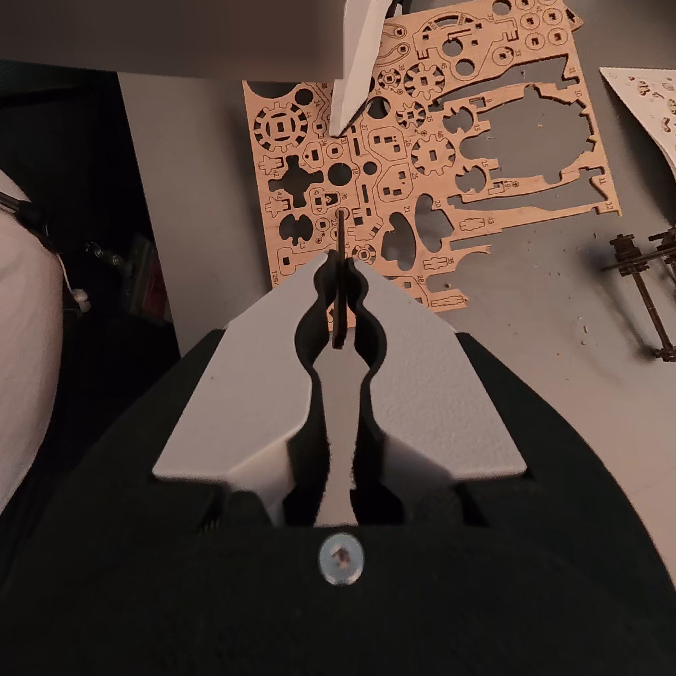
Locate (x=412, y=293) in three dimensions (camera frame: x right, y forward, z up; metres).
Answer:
(0.038, 0.196, 0.025)

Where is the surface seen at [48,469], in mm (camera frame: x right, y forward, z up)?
(-195, 280, -85)

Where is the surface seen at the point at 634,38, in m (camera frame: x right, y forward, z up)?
(0.264, 0.305, 0.267)

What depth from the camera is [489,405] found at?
0.078m

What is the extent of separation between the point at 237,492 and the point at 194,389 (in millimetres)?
26

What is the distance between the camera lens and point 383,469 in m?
0.076

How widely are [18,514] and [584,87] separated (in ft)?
1.371

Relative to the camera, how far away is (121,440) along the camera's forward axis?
0.242 feet

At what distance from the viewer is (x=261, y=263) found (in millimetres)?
210

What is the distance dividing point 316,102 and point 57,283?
21.9 centimetres

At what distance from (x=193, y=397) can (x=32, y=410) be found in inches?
9.27

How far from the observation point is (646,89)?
0.285m

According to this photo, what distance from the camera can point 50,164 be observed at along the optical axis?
0.321 metres

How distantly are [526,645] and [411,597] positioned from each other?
1.3 centimetres

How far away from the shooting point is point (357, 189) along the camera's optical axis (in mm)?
196

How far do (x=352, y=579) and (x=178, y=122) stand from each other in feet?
0.823

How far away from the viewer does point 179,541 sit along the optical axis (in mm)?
56

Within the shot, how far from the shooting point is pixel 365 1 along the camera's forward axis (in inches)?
6.57
